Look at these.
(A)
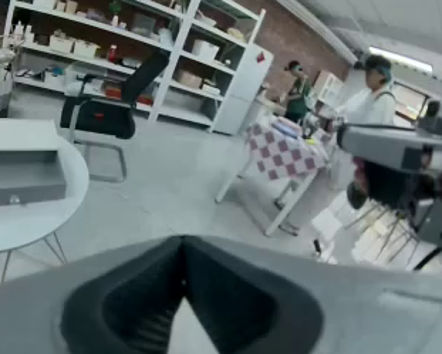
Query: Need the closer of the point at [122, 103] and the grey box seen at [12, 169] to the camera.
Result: the grey box seen at [12, 169]
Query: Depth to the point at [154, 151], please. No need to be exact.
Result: 2.1m
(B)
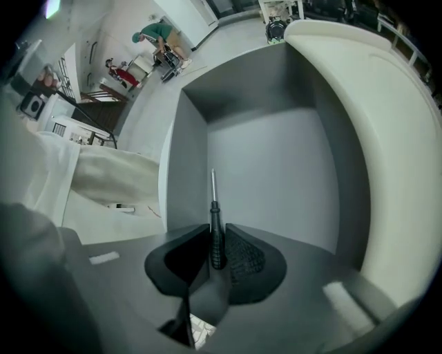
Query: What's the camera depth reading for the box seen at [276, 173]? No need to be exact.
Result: 0.1m
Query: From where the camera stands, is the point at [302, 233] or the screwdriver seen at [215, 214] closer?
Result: the point at [302, 233]
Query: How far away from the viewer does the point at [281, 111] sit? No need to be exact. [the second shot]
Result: 0.1m
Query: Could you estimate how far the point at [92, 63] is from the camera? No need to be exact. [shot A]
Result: 1.9m
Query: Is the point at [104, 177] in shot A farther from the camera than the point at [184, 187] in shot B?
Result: yes
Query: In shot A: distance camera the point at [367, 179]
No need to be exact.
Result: 0.2m
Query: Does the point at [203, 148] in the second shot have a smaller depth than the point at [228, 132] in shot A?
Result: yes
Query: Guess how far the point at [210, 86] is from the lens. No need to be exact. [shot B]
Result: 0.1m
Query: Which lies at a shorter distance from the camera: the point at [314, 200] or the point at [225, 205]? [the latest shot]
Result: the point at [314, 200]
